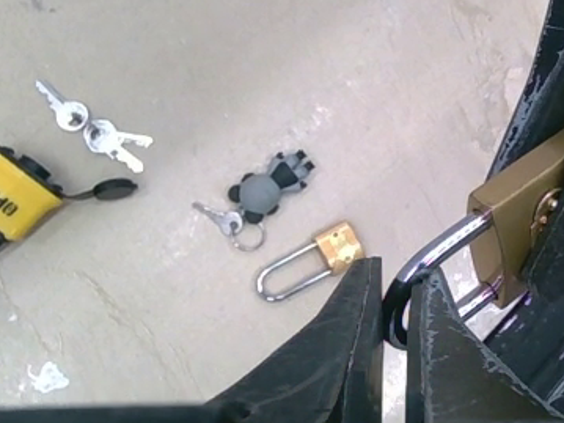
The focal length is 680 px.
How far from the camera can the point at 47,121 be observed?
46.1 cm

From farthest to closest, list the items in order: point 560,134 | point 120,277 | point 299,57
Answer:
point 299,57 > point 120,277 > point 560,134

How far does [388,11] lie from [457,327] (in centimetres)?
43.8

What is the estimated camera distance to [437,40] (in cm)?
50.3

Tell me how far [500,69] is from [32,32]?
1.075 feet

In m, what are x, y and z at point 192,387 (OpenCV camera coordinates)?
(-0.052, 0.109, 0.452)

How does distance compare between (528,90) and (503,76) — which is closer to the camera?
(528,90)

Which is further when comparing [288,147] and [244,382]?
[288,147]

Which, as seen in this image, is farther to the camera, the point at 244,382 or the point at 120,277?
the point at 120,277

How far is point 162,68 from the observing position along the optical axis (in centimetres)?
47.4

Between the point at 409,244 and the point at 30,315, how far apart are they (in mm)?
240

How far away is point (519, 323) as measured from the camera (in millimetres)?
480

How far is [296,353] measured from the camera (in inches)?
3.76

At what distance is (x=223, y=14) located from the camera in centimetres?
48.3

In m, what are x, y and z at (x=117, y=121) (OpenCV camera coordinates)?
(-0.102, -0.059, 0.466)

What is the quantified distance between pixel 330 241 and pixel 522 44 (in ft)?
0.742

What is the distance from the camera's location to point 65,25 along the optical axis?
46.9 cm

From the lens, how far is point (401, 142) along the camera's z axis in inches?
19.25

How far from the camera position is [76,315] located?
449mm

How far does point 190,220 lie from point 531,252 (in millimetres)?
343

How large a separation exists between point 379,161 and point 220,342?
0.162 m

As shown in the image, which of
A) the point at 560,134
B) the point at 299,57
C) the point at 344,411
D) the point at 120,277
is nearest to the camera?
the point at 344,411

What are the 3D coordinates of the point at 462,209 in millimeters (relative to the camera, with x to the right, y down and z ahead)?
(134, -1, 488)
